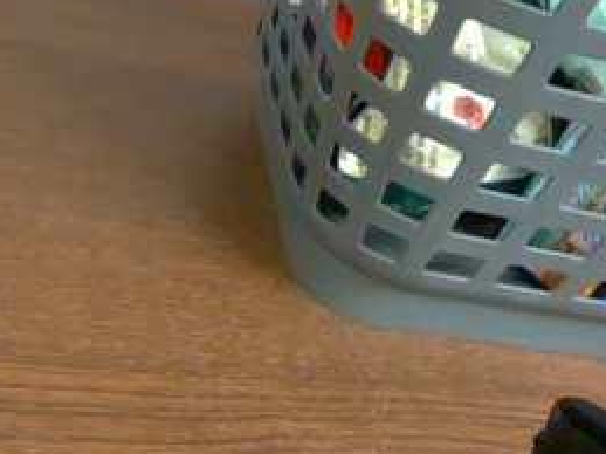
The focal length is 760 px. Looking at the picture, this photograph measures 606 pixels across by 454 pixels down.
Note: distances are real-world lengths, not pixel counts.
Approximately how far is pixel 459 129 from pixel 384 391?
11.6 cm

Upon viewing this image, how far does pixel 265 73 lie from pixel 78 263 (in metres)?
0.163

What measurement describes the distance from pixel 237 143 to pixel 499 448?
0.201 metres

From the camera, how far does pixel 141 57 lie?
463 millimetres

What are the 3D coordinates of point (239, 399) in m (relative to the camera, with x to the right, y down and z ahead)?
(-0.025, 0.064, 0.291)

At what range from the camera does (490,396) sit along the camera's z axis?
13.38 inches

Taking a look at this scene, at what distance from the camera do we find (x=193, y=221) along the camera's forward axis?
1.175 feet

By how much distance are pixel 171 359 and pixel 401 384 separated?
9.7 cm

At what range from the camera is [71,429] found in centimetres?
25.4

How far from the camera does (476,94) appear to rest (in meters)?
0.266

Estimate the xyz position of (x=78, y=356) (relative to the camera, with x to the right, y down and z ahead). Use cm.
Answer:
(-8.4, 4.9, 27.6)

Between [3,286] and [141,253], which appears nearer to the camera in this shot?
[3,286]

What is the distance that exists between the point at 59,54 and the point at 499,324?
282 mm

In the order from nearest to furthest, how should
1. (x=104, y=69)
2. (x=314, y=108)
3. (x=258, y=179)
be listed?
(x=314, y=108) < (x=258, y=179) < (x=104, y=69)

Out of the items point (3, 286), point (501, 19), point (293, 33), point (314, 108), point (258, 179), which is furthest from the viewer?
point (258, 179)

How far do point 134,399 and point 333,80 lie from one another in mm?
144

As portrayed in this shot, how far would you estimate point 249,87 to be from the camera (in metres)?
0.474

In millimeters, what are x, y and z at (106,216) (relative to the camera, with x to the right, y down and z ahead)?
(-90, -5, 340)

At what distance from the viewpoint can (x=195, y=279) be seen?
330mm

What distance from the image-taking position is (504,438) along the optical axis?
1.067 feet

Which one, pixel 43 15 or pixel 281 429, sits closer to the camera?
pixel 281 429

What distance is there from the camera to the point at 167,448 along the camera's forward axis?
0.263 metres
